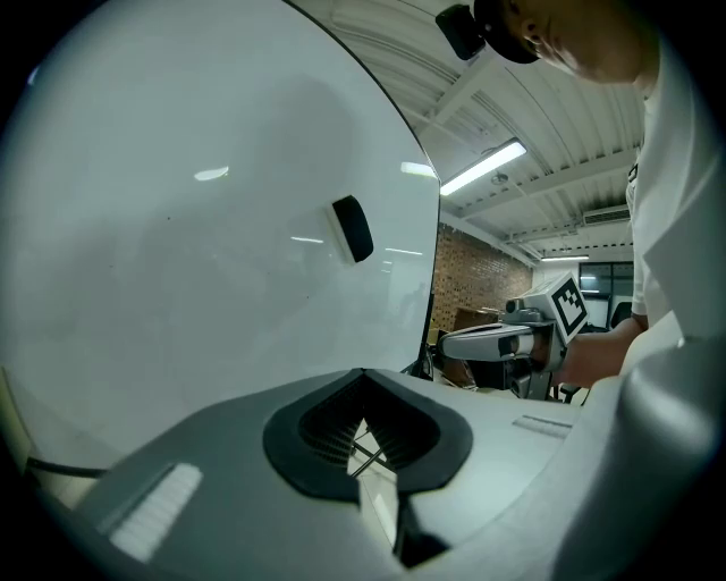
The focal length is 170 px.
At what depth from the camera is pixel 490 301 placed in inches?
132.77

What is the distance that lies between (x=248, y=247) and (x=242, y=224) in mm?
30

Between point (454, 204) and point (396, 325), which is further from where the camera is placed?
point (454, 204)

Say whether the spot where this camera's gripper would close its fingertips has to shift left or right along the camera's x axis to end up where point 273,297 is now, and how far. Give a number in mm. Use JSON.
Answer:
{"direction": "left", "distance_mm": 131}

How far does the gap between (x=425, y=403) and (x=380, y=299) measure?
374mm

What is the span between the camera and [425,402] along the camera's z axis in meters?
0.061

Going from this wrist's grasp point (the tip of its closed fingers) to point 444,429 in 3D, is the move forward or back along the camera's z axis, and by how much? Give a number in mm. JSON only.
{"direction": "back", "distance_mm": 65}

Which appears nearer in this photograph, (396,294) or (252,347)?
(252,347)

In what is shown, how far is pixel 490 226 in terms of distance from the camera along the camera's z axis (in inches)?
128.54

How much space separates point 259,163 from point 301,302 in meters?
0.205

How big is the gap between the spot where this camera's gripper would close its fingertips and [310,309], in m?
0.185

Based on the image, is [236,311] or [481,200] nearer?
[236,311]

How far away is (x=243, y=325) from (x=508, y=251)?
534.9 centimetres

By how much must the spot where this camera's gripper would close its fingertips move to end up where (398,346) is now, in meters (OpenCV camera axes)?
(0.110, 0.143, 0.447)

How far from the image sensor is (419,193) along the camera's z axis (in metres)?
0.575

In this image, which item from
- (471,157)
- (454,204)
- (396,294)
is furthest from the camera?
(454,204)

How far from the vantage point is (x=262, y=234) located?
19.6cm

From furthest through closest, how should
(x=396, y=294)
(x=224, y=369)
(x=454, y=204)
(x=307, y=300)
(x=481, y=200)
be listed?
(x=454, y=204) > (x=481, y=200) > (x=396, y=294) > (x=307, y=300) > (x=224, y=369)

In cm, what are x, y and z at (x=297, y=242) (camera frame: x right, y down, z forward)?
(-9.7, -6.9, 23.8)

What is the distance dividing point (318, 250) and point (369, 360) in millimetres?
304

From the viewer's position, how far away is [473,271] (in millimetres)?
3205

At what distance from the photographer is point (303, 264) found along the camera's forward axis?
0.250 meters

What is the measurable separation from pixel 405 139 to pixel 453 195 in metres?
2.999

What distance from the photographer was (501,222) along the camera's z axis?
9.909 ft

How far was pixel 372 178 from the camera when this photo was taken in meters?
0.356

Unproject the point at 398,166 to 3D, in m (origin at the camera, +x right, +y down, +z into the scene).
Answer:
(0.105, -0.369, 0.444)

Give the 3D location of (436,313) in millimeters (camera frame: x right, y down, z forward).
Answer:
(1271, 438, 2862)
